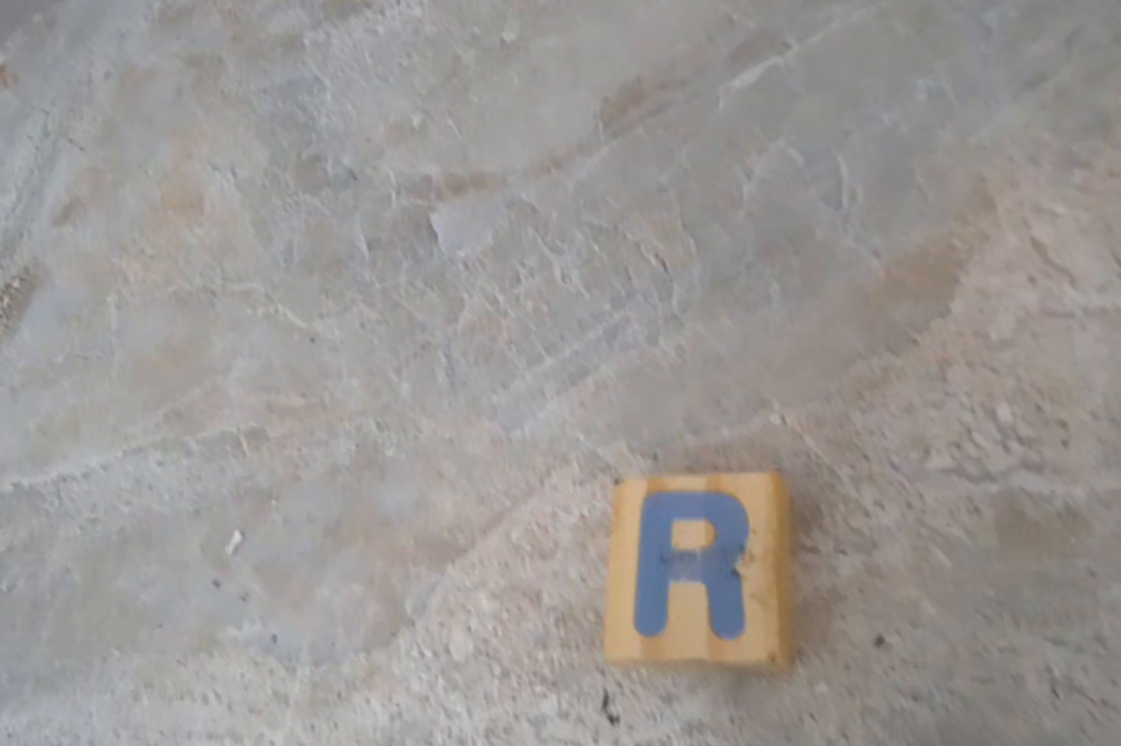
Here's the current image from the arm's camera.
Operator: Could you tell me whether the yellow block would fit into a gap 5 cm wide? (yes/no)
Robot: Yes.
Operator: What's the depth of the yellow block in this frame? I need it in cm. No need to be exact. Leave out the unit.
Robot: 17
